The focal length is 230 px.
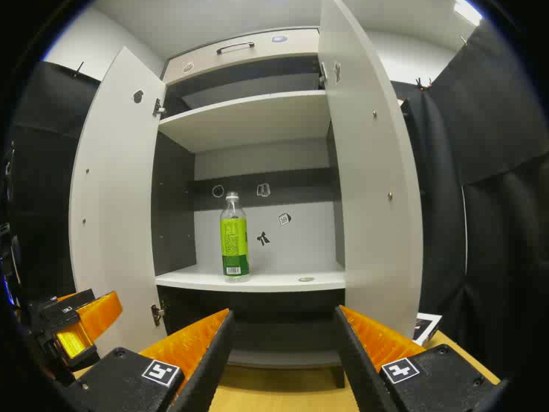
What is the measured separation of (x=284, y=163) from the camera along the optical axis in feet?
2.39

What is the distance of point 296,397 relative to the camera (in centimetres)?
34.6

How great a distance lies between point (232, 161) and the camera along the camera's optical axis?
2.487 ft

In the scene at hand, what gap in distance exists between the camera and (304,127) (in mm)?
641

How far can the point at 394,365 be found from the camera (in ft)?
0.18

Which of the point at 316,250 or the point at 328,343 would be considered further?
the point at 316,250

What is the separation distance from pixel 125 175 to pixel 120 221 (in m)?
0.12

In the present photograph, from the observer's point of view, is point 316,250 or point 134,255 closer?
point 134,255

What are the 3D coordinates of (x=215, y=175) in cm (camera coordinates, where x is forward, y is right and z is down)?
(76.3, -20.6, -12.3)

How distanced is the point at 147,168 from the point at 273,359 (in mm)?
619

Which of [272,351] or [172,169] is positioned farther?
[172,169]

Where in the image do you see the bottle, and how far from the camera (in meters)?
(233, 238), 0.492 meters

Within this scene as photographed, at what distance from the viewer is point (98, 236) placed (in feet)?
1.10

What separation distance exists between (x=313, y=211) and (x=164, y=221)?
0.45 m

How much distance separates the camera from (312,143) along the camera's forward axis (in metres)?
0.72

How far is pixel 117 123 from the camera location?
1.219ft

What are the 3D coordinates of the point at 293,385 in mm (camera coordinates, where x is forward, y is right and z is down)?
(403, 51, 534)

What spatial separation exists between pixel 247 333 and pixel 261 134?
68.3 cm
